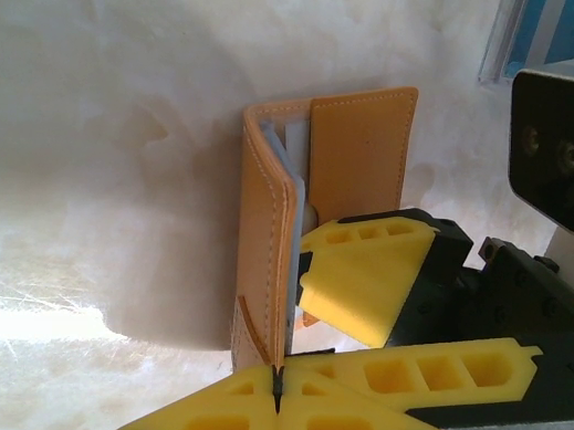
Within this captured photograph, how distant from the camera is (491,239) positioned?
17.8 cm

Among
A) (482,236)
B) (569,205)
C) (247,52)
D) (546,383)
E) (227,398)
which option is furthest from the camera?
(482,236)

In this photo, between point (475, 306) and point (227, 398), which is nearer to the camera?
point (227, 398)

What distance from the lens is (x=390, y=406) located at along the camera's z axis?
9.2cm

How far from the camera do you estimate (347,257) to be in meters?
0.16

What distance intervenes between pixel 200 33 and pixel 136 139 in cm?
3.7

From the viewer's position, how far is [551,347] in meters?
0.10

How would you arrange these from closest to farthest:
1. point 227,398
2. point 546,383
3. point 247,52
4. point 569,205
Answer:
point 227,398
point 546,383
point 569,205
point 247,52

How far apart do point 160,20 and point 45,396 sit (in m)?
0.12

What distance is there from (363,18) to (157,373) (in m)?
0.16

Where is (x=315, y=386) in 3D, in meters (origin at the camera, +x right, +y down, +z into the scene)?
(0.005, 0.032, 0.080)

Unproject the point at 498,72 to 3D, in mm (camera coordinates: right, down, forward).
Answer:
(114, -77, 240)

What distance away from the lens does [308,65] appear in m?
0.16

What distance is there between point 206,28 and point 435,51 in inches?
4.82

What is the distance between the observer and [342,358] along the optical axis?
0.10 metres

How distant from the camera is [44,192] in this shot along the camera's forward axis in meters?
0.12

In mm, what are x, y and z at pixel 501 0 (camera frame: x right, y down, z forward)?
(111, -111, 230)

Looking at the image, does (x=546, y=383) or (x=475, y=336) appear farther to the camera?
(x=475, y=336)

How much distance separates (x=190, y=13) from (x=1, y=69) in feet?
0.17

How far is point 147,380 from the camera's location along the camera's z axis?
15.7 cm

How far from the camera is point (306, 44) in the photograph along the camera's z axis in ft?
0.52

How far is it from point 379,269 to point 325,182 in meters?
0.04
